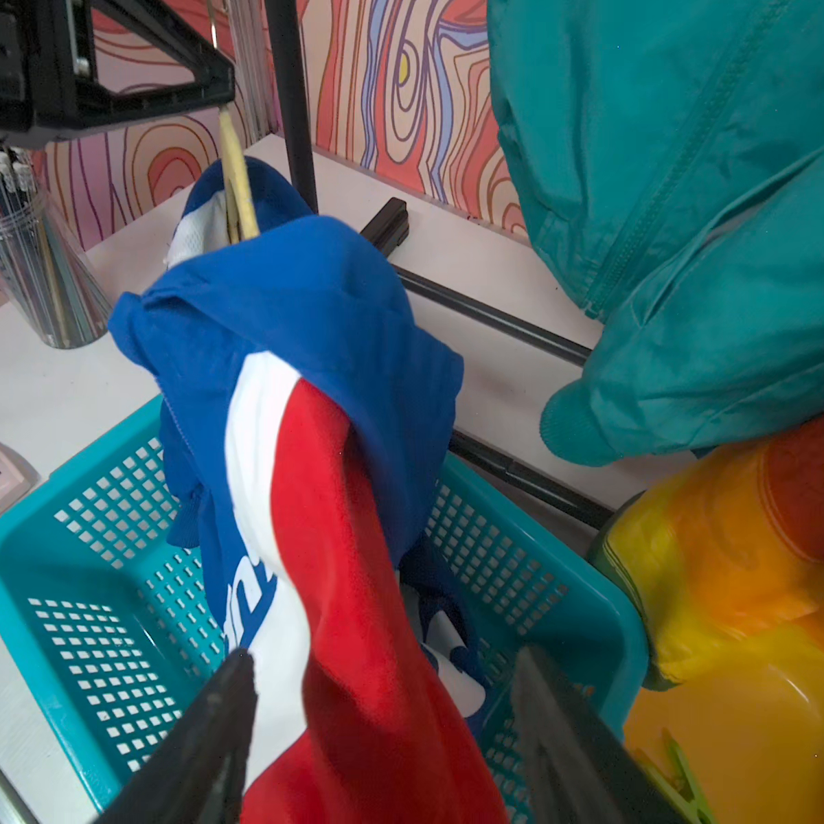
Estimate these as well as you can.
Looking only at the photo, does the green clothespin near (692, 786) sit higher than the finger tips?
Nope.
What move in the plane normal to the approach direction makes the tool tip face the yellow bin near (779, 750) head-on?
The move is 28 centimeters to the right and 26 centimeters down.
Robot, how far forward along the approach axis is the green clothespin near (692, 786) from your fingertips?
It's 11 centimeters.
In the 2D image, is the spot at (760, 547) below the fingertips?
Nope.
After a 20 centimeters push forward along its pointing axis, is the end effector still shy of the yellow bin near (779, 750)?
nope
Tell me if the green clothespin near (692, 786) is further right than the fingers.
yep
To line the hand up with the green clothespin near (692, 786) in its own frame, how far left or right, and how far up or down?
The sideways and vertical offset from the gripper's axis to the green clothespin near (692, 786) is 21 centimeters to the right and 26 centimeters down.
